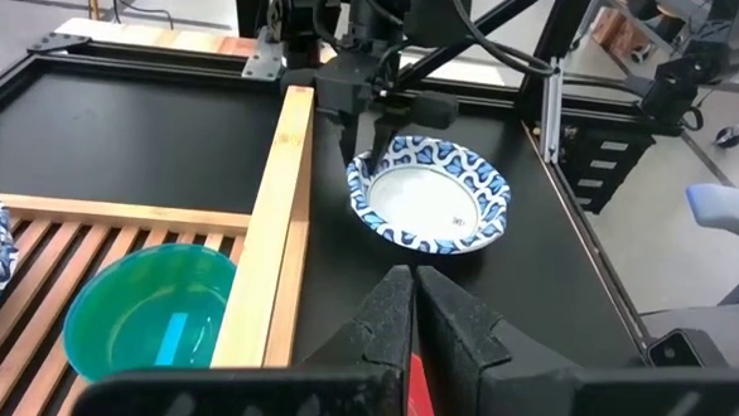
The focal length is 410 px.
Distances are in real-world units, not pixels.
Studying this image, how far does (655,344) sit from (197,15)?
3.148 m

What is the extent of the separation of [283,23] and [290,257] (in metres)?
0.344

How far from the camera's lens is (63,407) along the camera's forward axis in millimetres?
286

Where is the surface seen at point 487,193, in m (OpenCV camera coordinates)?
(0.140, -0.017, 0.484)

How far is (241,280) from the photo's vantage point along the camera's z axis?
0.185m

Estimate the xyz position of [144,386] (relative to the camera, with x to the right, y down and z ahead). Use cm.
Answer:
(-1.9, 1.5, 3.5)

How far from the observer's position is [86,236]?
396mm

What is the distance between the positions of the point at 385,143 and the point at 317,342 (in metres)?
0.214

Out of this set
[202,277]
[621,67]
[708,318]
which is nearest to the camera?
[202,277]

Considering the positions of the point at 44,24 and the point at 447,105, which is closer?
the point at 447,105

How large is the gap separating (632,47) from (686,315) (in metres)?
3.347

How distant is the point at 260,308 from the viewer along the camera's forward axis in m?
0.176

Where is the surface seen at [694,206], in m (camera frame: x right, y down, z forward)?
(0.607, -0.003, 0.745)

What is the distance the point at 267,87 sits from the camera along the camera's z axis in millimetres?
619

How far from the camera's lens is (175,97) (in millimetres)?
578

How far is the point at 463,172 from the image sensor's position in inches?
20.10

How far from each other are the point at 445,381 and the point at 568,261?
43.5cm

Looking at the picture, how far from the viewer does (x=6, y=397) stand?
287 mm

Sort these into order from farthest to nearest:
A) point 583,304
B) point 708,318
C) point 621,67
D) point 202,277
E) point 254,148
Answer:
1. point 621,67
2. point 708,318
3. point 254,148
4. point 583,304
5. point 202,277

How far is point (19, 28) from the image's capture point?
244.7cm

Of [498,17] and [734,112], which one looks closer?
[498,17]

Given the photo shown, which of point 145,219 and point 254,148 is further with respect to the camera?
point 254,148

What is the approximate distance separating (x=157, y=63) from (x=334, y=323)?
1.649 feet
